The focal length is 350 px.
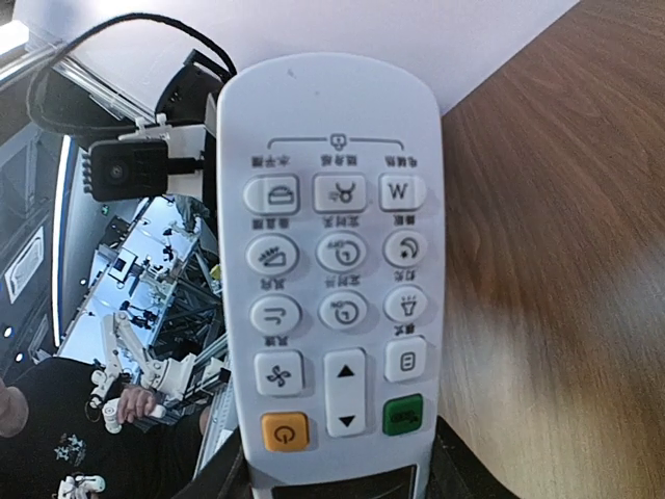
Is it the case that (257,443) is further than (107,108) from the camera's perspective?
No

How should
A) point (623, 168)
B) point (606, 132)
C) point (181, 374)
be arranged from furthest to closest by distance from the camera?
point (181, 374), point (606, 132), point (623, 168)

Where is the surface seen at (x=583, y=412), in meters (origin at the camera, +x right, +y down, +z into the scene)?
(0.159, 0.107, 0.172)

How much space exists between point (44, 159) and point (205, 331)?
9.308 feet

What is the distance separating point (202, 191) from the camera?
0.20 meters

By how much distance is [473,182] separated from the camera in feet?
1.31

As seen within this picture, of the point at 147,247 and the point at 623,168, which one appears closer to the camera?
the point at 623,168

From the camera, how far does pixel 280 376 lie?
65 millimetres

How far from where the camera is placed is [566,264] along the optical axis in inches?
9.53

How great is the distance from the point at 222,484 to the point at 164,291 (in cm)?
357.5

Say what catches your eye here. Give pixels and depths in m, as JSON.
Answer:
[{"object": "green button", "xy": [403, 416], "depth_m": 0.070}, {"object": "orange button", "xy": [286, 431], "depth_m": 0.066}]

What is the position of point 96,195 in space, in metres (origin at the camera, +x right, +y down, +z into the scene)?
(-0.144, -0.030, 0.175)

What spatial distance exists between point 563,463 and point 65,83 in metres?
1.05

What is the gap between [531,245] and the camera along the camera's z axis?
283mm

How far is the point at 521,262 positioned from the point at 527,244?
0.02m

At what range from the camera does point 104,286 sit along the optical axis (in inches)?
122.07

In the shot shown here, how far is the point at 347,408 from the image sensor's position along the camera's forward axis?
0.07m

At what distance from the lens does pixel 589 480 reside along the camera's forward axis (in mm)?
142
